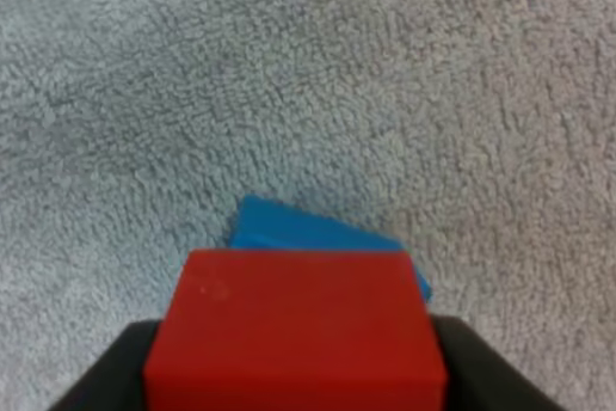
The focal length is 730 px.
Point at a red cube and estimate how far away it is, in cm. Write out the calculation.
Pixel: (301, 354)
Endpoints: (151, 353), (438, 353)
Span in pixels = 438 − 151 = 287 px
Real span ≈ 3.9 cm
Depth = focal length × real span / span in pixels = 730 × 3.9 / 287 = 9.9 cm
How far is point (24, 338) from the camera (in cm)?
17.8
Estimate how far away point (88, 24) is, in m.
0.167
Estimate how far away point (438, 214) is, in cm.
17.9
